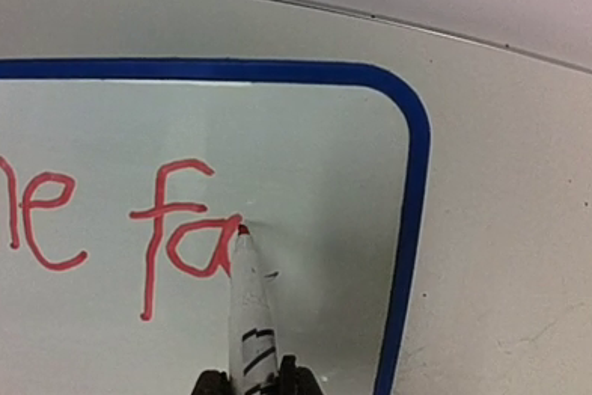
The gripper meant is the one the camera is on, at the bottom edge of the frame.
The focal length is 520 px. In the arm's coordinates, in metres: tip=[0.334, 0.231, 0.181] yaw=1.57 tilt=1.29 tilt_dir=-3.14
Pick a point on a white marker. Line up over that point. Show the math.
White marker: pixel (253, 318)
Spot straight below the gripper: (263, 393)
Offset right in the image ~ -0.002 m
Offset up in the image ~ 0.015 m
Image right, in the arm's axes = (cos(yaw), sin(yaw)) = (cos(1.57), sin(1.57)) = (0.001, 1.000)
Image up, in the arm's axes = (-sin(yaw), cos(yaw)) = (-1.000, 0.001)
Move = offset right * image right + offset up * image up = -0.002 * (0.001, 1.000) + 0.015 * (-1.000, 0.001) = (-0.015, -0.002) m
Goal = tip + move = (0.334, 0.231) + (-0.015, -0.002) = (0.319, 0.229) m
Distance to move = sqrt((-0.015)**2 + (-0.002)**2) = 0.015 m
Lined up before the move (within 0.02 m)? 0.015 < 0.02, so yes
